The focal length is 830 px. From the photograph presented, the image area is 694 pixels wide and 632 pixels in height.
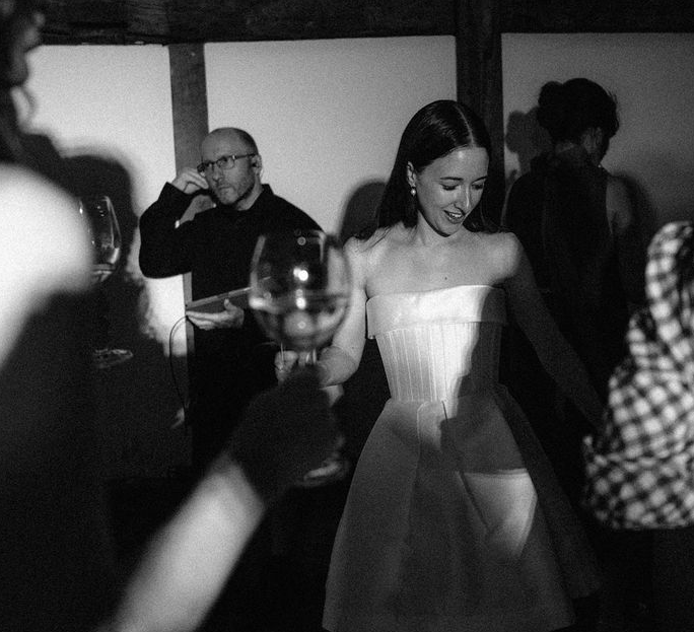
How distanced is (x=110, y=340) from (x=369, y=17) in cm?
220

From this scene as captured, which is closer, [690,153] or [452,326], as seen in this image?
[452,326]

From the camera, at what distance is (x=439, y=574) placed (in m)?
2.01

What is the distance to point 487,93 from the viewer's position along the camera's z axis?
442cm

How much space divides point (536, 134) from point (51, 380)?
4.40 metres

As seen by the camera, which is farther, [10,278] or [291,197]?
[291,197]

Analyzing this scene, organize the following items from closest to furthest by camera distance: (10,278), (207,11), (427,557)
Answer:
(10,278) < (427,557) < (207,11)

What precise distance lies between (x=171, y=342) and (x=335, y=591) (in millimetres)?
2676

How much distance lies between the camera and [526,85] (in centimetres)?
467

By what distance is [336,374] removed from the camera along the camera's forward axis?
208cm

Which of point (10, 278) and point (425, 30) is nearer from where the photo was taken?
point (10, 278)

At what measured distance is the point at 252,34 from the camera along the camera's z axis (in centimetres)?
430

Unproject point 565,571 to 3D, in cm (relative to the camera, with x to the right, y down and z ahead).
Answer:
(53, 62, 203)

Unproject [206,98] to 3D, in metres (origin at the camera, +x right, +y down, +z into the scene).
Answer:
(-0.75, -1.16, 4.42)

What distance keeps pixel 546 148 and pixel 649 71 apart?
78cm

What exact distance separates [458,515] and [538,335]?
52cm

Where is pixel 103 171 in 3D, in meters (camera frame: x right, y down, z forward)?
(-1.30, -0.77, 4.43)

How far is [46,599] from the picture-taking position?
0.64 meters

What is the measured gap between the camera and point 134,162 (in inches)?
174

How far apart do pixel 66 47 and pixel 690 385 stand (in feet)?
13.3

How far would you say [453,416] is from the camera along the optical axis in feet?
7.18

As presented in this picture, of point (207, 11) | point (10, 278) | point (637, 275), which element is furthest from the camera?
point (207, 11)

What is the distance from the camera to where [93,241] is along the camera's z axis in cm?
239
